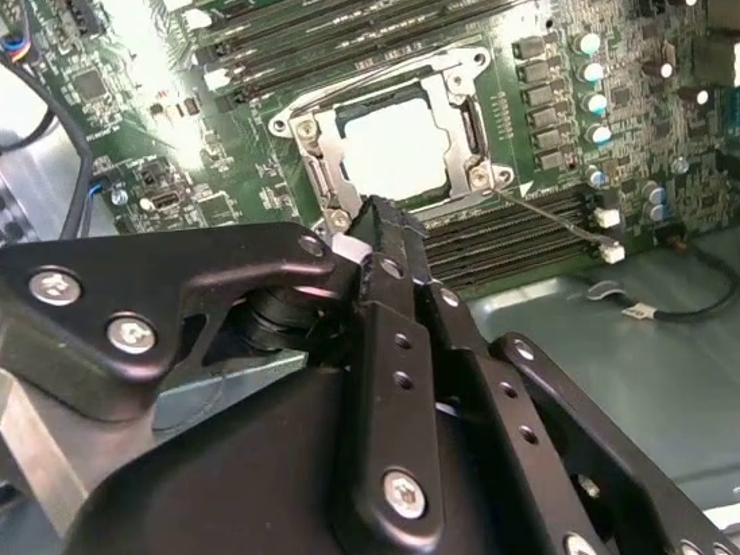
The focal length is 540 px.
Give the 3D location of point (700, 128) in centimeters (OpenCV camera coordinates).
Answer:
(15.3, -6.9, 25.0)

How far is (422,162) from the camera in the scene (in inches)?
9.68

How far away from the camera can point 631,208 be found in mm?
269

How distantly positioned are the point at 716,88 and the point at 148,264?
10.18 inches

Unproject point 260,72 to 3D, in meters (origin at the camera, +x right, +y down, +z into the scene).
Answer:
(-0.048, -0.090, 0.230)

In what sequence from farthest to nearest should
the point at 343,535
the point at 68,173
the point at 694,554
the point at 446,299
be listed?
the point at 68,173 → the point at 446,299 → the point at 694,554 → the point at 343,535

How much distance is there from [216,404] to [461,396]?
21.4 centimetres

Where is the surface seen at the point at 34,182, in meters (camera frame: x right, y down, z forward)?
(-0.173, -0.049, 0.266)

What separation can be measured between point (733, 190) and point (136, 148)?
288mm

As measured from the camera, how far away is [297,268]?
10.3 centimetres

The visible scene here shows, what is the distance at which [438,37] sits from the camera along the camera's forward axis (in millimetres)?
227

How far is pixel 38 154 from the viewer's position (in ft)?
0.85

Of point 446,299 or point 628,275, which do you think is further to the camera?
point 628,275

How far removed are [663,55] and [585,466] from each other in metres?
0.21

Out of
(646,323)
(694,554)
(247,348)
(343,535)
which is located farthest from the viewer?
(646,323)

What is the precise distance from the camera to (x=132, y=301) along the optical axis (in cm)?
7.3

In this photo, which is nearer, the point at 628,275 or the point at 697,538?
the point at 697,538

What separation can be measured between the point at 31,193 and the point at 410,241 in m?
0.23

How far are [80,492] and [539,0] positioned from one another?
23.8 centimetres

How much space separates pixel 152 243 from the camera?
0.09 m

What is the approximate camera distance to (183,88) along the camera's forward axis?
234mm

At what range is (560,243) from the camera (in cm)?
27.5

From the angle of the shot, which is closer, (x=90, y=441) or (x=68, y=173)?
(x=90, y=441)
